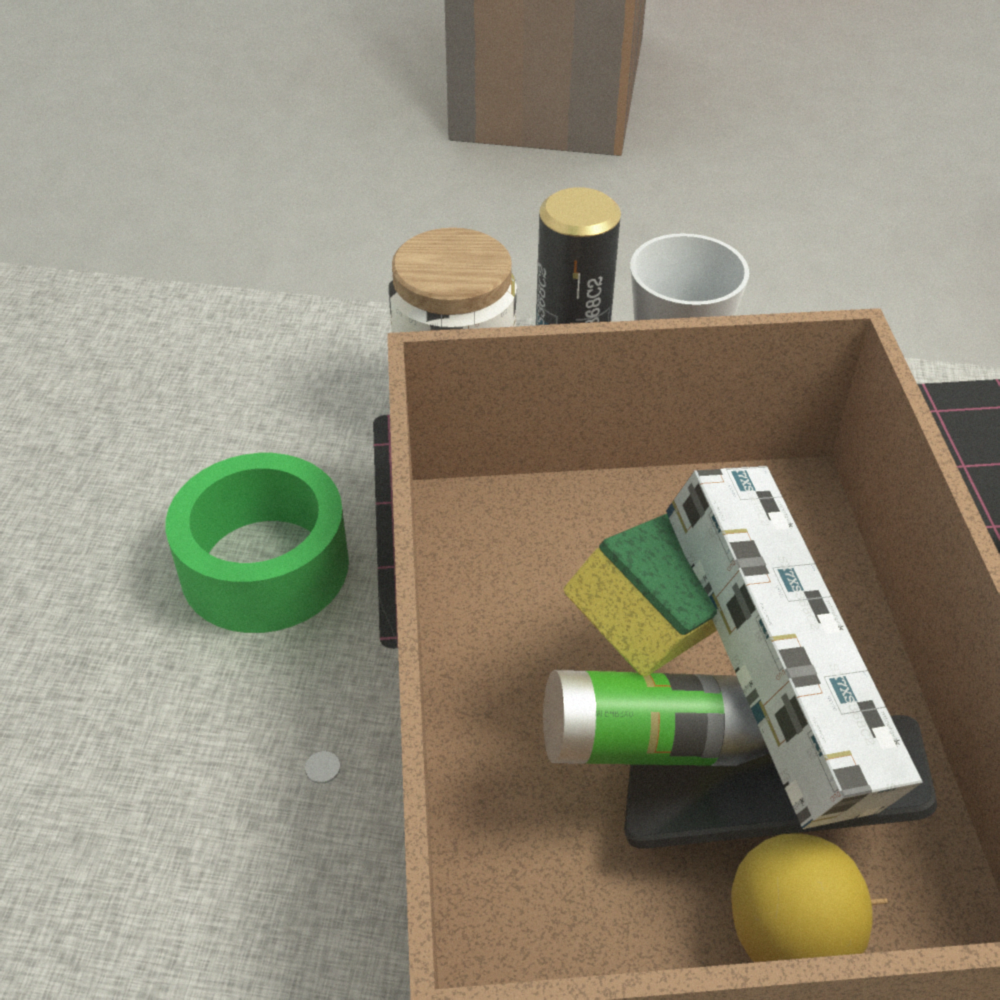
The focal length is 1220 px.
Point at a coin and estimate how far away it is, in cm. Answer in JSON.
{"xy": [322, 767], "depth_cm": 65.8}
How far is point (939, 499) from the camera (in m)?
0.653
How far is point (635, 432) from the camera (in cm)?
79.0
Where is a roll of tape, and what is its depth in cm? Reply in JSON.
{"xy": [245, 503], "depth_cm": 76.7}
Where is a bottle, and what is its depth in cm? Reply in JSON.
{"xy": [649, 719], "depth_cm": 57.5}
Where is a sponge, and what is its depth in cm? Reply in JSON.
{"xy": [644, 595], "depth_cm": 58.0}
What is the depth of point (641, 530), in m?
0.615
